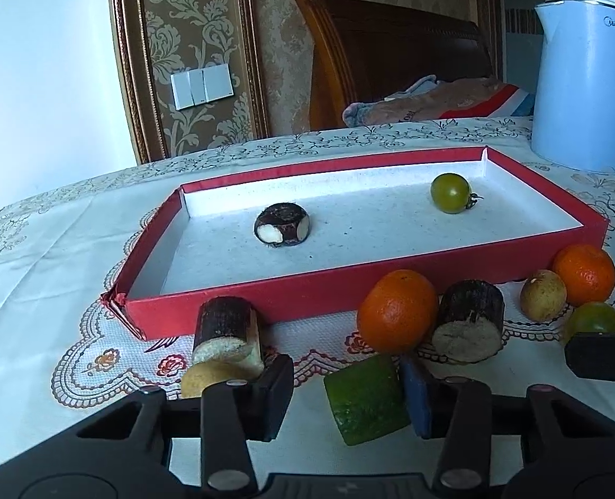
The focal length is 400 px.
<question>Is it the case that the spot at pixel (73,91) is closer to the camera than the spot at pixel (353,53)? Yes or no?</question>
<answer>yes</answer>
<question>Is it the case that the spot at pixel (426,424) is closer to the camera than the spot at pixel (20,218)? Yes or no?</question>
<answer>yes</answer>
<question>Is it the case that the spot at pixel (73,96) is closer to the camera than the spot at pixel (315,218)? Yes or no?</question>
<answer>no</answer>
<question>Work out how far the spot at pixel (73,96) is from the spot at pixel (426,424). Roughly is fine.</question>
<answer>about 36 in</answer>
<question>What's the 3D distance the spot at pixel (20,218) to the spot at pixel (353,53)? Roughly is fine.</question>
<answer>about 44 in</answer>
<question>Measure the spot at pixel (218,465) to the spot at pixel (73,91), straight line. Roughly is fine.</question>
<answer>about 35 in</answer>
